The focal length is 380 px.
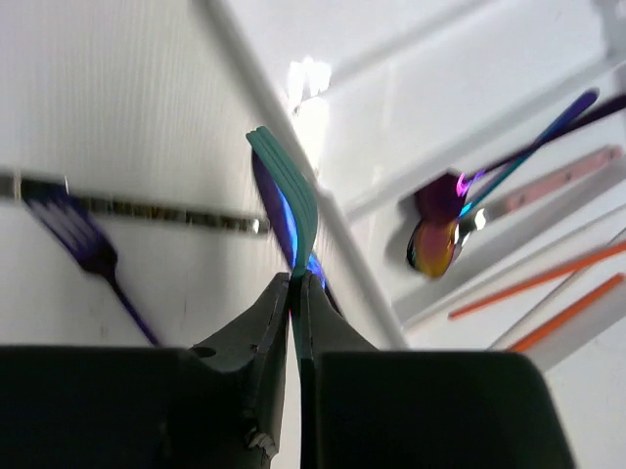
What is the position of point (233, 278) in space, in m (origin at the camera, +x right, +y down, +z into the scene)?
(-0.055, 0.027, 0.263)

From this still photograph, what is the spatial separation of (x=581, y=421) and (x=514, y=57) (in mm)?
336

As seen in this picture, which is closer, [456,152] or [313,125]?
[313,125]

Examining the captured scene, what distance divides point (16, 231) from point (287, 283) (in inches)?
7.82

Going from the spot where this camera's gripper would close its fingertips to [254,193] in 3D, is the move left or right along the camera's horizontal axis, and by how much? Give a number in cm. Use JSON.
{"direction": "left", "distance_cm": 3.3}

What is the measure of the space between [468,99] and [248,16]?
0.532 feet

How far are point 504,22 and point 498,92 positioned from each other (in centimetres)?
4.8

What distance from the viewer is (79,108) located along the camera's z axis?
0.742 ft

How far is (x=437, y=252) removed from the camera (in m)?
0.259

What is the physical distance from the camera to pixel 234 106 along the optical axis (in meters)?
0.246

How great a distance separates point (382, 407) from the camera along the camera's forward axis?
3.1 centimetres

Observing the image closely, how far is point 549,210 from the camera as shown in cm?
30.4

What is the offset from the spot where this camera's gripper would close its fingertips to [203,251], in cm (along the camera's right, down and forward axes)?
(-6.7, -0.9, 10.6)

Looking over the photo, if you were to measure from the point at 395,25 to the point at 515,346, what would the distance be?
268 millimetres

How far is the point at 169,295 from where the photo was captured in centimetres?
25.5

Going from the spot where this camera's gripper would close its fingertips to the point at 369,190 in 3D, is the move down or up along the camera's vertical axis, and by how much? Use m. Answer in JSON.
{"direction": "up", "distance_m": 0.052}

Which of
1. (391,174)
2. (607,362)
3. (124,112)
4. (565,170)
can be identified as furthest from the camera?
(607,362)

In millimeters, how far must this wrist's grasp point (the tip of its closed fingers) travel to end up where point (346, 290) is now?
138

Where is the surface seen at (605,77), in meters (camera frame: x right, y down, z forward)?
(0.231, -0.129, 0.300)

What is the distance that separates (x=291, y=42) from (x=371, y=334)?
8.40 inches

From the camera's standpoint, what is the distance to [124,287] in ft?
0.812

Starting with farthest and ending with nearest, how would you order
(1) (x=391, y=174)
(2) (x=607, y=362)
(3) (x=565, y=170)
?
(2) (x=607, y=362) → (3) (x=565, y=170) → (1) (x=391, y=174)

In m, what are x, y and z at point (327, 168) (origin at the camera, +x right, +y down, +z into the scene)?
(0.009, -0.049, 0.262)

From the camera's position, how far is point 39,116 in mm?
222

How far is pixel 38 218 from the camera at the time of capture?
230 millimetres

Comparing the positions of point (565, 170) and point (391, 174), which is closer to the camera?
point (391, 174)
